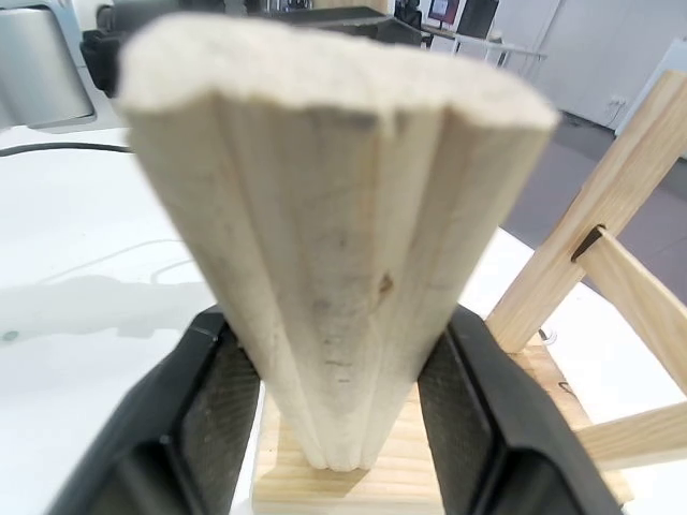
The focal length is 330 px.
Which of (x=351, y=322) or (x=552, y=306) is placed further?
(x=552, y=306)

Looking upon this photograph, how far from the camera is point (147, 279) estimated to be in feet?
0.967

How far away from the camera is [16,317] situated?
25.0cm

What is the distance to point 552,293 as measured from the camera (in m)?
0.223

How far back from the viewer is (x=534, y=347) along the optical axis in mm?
278

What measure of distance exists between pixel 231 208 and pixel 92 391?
24.3cm

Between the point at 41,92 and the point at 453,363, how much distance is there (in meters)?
0.201

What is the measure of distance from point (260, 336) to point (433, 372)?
39mm

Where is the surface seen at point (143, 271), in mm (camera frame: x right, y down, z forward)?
(-183, -4, 301)

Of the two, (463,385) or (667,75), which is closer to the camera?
(463,385)

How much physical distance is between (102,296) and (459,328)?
0.306 meters

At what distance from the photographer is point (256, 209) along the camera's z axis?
1.82 inches

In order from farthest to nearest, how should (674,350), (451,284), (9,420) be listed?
(9,420), (674,350), (451,284)

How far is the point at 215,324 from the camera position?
6.8cm

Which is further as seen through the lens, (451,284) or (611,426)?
(611,426)

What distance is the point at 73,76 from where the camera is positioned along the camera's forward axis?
0.144 meters

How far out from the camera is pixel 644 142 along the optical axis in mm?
156

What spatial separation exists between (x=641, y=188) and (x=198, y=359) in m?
0.223

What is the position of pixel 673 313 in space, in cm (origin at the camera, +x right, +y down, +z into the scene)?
(14.0, 1.6, 13.6)

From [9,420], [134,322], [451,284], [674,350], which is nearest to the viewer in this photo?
[451,284]

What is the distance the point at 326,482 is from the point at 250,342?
132 millimetres

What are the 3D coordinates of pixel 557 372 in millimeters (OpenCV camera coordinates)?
(177, 79, 268)

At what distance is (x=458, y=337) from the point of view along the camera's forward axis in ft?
0.215
